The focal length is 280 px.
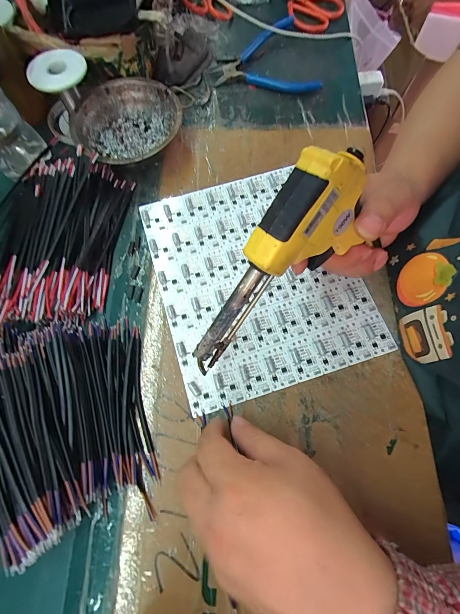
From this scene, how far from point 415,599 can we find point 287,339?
0.18 metres

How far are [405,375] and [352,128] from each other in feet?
1.02

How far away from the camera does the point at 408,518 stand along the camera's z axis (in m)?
0.23

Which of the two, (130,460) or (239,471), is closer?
(239,471)

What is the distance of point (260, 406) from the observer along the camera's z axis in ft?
0.85

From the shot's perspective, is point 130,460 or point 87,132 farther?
point 87,132

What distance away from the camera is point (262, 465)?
0.575ft

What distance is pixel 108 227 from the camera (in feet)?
1.05

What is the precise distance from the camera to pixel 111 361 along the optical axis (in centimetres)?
27.7

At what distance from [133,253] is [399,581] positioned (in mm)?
326

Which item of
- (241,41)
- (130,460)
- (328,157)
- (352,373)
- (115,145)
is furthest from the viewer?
(241,41)

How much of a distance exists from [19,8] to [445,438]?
2.277 feet

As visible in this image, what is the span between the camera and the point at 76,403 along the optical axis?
25.2 cm

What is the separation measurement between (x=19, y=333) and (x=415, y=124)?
45.6 cm

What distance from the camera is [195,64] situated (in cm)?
39.6

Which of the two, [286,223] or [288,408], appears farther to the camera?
[288,408]

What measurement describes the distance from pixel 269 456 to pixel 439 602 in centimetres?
10.0

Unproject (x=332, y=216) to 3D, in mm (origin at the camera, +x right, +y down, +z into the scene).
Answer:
(70, -62, 194)

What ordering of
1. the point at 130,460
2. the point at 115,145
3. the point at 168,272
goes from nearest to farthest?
the point at 130,460 → the point at 168,272 → the point at 115,145

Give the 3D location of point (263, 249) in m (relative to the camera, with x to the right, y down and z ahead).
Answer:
(0.022, -0.038, 0.188)

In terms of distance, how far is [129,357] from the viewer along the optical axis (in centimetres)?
27.5

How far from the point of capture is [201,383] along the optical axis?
268 millimetres

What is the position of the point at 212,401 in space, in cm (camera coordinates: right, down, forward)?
(-1.6, 8.8, 26.3)
